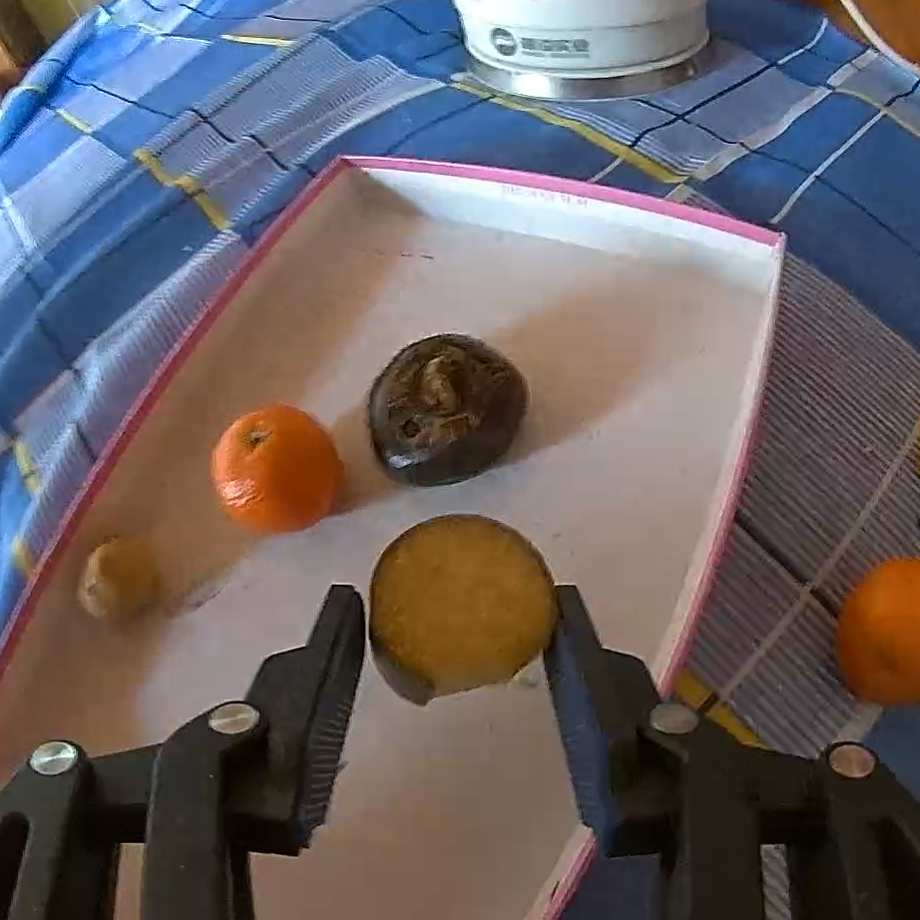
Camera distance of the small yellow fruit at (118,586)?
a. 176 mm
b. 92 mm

a.

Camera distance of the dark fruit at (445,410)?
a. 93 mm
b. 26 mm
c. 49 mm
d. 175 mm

d.

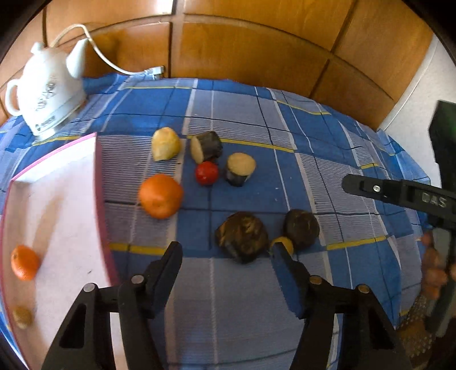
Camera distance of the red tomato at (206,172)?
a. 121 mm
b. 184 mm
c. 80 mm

b.

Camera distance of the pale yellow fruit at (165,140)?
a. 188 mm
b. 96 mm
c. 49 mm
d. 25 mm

a.

